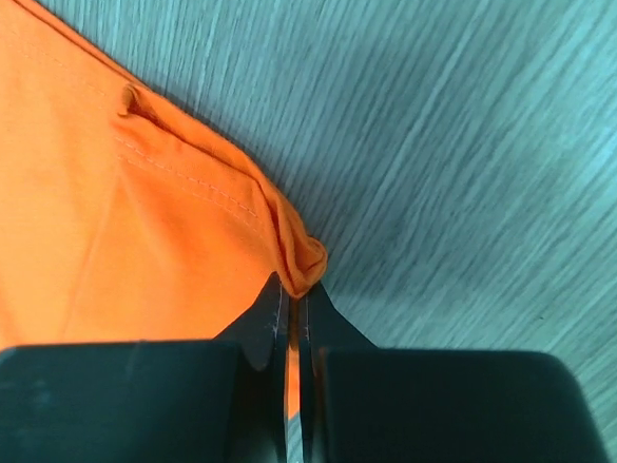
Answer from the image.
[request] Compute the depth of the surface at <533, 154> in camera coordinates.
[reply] 10.9 cm
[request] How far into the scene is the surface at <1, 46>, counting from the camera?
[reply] 15.3 cm
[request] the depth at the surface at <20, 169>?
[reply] 17.7 cm
